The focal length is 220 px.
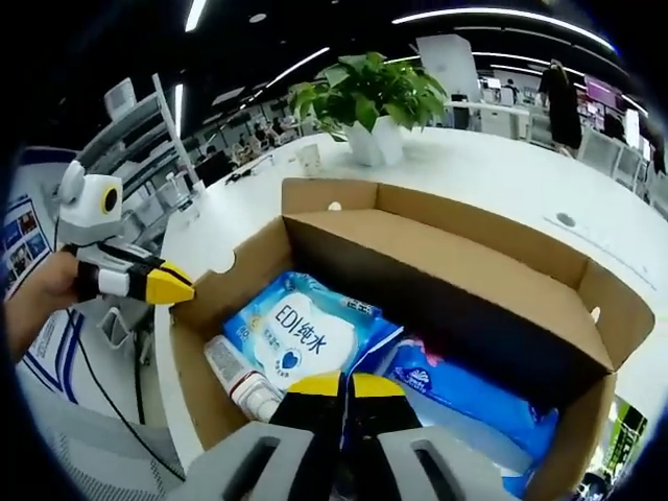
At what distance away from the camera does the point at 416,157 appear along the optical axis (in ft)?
1.698

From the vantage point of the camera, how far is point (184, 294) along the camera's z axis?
15.7 centimetres

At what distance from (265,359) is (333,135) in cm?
62.4

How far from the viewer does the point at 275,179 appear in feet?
2.275

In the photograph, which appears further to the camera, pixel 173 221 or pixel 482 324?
pixel 173 221

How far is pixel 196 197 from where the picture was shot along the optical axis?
1043 mm

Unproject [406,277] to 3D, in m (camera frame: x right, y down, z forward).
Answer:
(0.037, 0.005, 0.127)

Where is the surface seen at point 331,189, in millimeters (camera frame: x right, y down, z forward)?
(-15, -94, 252)

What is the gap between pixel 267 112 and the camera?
486.2 cm

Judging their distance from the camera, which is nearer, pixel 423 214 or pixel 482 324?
pixel 482 324

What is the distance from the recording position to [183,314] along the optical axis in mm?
167

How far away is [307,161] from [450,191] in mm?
397

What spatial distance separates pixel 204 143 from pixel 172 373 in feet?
21.847

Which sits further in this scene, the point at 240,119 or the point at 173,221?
the point at 240,119

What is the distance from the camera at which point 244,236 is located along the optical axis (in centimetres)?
41.7

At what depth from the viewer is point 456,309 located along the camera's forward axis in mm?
108

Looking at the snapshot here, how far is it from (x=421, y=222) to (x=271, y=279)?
0.621ft

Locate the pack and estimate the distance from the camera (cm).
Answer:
(297, 334), 16.1 cm
